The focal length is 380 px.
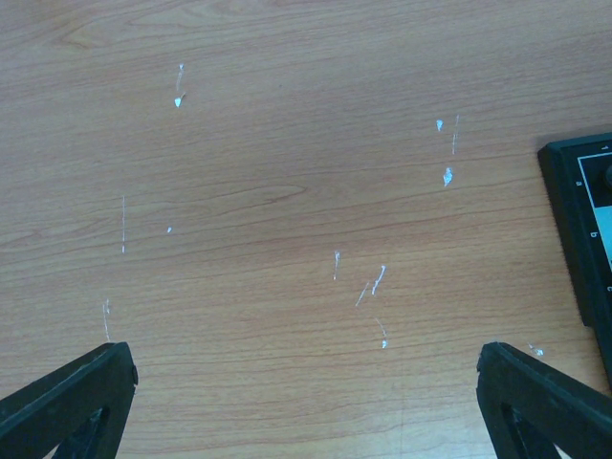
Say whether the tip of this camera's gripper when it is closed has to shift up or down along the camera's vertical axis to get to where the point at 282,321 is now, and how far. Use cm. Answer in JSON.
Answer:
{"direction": "down", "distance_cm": 2.7}

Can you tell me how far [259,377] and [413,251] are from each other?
13.3 centimetres

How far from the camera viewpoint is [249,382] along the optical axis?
251mm

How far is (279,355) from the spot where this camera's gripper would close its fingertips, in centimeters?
16.4

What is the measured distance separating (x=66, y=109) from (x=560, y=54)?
39.5cm

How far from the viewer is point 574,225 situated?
0.22 metres

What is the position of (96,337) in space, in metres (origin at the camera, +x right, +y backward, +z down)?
(-0.154, -0.277, 0.079)

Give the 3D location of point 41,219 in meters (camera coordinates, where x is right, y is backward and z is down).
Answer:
(-0.217, -0.308, -0.010)

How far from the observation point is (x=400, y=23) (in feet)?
0.94

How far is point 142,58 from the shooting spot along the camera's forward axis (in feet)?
1.06

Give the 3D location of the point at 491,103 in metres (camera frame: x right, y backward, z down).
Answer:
(0.132, -0.260, -0.089)

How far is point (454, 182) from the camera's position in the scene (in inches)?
9.97

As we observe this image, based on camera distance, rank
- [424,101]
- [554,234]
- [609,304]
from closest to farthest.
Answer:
[609,304]
[554,234]
[424,101]

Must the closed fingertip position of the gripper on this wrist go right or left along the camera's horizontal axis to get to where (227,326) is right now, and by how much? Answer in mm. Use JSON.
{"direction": "left", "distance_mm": 53}

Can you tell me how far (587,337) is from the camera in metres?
0.22

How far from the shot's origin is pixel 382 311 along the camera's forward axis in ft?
0.80

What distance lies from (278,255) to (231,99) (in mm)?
133

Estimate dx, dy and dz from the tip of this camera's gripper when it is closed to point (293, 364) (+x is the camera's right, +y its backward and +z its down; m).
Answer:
(-0.007, -0.153, 0.054)

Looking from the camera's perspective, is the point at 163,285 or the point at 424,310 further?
the point at 163,285

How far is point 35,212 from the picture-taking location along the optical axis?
310mm

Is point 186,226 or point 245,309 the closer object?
point 245,309

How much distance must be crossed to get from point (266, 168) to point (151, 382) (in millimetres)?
174

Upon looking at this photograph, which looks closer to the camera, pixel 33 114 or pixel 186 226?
pixel 186 226

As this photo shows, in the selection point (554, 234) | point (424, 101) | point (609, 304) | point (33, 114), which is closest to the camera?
point (609, 304)

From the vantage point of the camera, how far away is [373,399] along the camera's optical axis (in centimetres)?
23.5

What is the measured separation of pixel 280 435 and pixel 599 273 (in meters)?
0.21

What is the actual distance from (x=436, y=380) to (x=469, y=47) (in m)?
0.23
